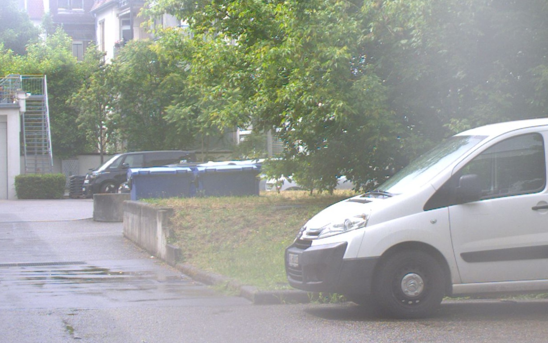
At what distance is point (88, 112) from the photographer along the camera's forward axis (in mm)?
76475

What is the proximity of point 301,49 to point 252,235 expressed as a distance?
280 centimetres

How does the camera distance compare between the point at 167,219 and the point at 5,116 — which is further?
the point at 5,116

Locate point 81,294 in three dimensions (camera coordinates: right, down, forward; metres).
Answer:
(-2.12, 1.34, 16.88)

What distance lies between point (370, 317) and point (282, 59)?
8.18m

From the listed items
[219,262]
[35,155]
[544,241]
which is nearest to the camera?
[544,241]

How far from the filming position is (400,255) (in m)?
14.7

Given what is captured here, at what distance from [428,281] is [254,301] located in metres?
2.37

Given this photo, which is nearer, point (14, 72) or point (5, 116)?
point (5, 116)

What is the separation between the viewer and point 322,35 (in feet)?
72.1

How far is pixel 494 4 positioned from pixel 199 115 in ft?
161

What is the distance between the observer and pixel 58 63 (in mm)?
75792

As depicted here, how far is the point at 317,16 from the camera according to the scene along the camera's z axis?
72.5 ft

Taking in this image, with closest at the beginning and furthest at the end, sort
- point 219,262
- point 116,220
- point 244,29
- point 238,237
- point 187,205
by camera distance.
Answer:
point 219,262 → point 238,237 → point 187,205 → point 244,29 → point 116,220

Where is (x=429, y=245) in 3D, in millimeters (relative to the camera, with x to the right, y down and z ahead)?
(1499, 707, 14798)

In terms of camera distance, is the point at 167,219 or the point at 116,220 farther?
the point at 116,220

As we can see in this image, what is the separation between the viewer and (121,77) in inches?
2839

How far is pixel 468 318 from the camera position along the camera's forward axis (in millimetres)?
14198

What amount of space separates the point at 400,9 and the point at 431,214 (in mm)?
7581

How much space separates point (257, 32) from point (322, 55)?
4.07m

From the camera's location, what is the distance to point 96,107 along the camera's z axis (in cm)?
7162

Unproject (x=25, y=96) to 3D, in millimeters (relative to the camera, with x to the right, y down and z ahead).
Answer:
(-10549, -3146, 64985)

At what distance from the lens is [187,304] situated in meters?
15.8
